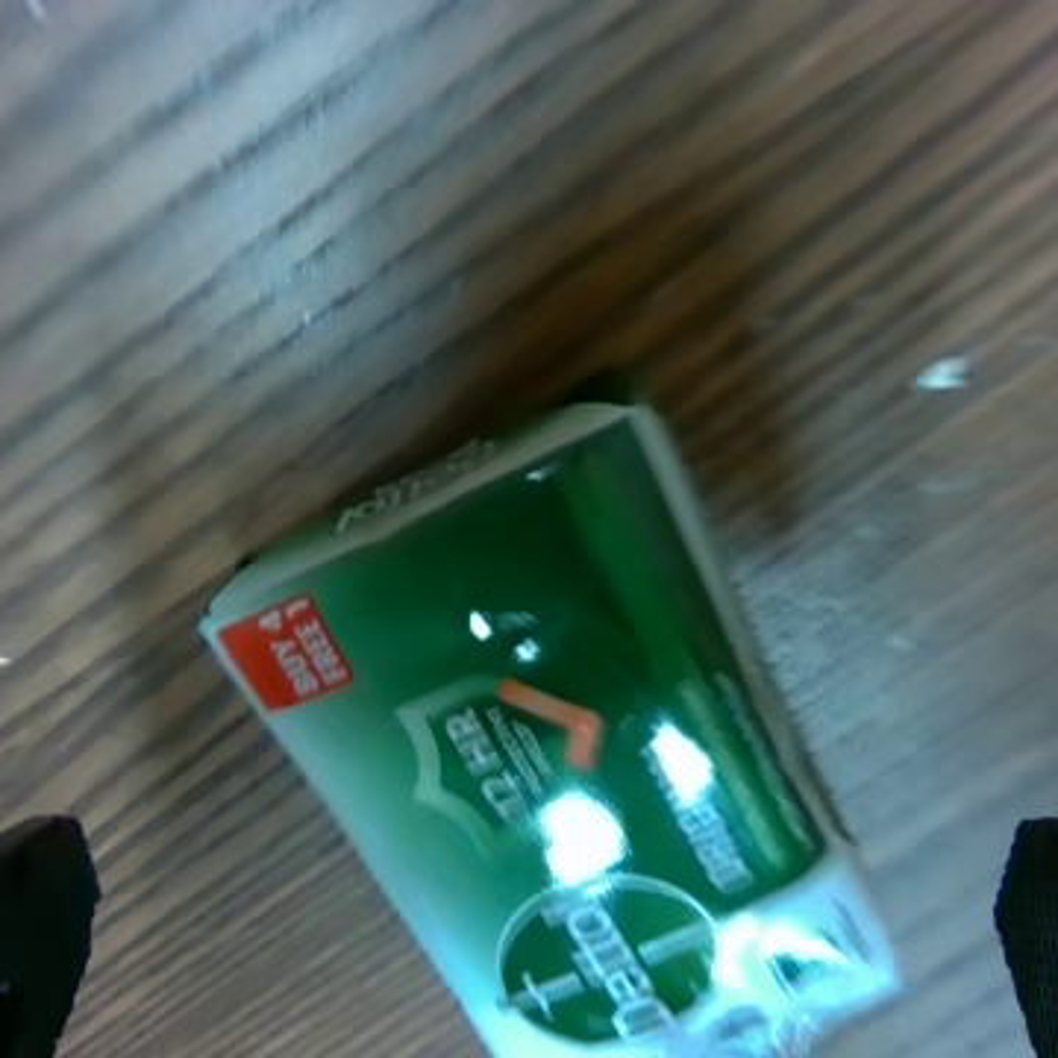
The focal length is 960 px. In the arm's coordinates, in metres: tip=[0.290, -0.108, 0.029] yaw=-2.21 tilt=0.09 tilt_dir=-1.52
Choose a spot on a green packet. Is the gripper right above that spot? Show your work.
Green packet: at (486, 650)
Going straight down, the gripper lands at: (525, 816)
Gap right in the image ≈ -0.004 m
Gap up in the image ≈ 0.019 m
Image right, in the arm's axes = (cos(yaw), sin(yaw)) = (cos(-2.21), sin(-2.21)) = (-0.597, -0.803)
Image up, in the arm's axes = (-sin(yaw), cos(yaw)) = (0.803, -0.597)
Move = gap right · image right + gap up · image up = -0.004 · (-0.597, -0.803) + 0.019 · (0.803, -0.597) = (0.018, -0.008) m
Goal = tip + move = (0.290, -0.108) + (0.018, -0.008) = (0.308, -0.116) m
Length of the move = √(0.018² + (-0.008)²) = 0.01970 m
Lined up (within 0.02 m)? 0.01970 < 0.02, so yes
